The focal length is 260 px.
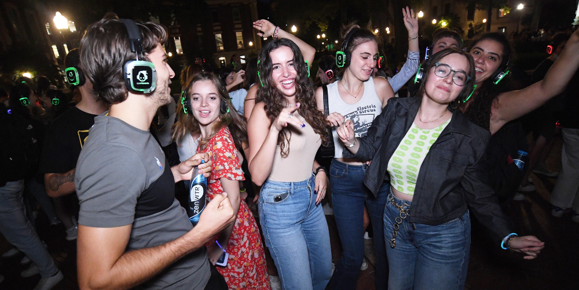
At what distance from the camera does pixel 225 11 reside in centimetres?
3666

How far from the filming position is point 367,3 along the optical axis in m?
16.3

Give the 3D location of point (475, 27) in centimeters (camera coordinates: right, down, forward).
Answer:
(2390, -1505, 3312)

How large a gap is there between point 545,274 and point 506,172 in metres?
1.78

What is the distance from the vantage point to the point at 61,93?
16.6ft

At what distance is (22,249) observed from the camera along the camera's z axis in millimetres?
3328

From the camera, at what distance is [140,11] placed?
1658cm

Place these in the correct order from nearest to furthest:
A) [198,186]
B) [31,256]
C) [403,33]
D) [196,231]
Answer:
[196,231], [198,186], [31,256], [403,33]

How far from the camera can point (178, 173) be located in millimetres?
1935

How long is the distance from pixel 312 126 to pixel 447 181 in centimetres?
108

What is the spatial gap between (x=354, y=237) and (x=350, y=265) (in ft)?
0.93

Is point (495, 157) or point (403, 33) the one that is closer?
point (495, 157)

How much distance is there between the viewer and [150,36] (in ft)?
4.71

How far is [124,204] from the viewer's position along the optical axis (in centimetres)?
110

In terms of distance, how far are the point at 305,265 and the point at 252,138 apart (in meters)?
1.12

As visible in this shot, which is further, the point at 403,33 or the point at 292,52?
the point at 403,33

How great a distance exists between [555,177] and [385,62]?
3984mm

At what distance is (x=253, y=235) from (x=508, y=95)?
2.48 metres

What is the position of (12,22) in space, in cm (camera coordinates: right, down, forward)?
(-2550, -1127, 2375)

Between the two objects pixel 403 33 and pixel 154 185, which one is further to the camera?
pixel 403 33

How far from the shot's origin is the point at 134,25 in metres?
1.31

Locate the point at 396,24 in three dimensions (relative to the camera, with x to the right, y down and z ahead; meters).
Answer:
(5.28, -5.93, 12.74)

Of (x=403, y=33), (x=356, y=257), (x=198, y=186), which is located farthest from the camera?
(x=403, y=33)
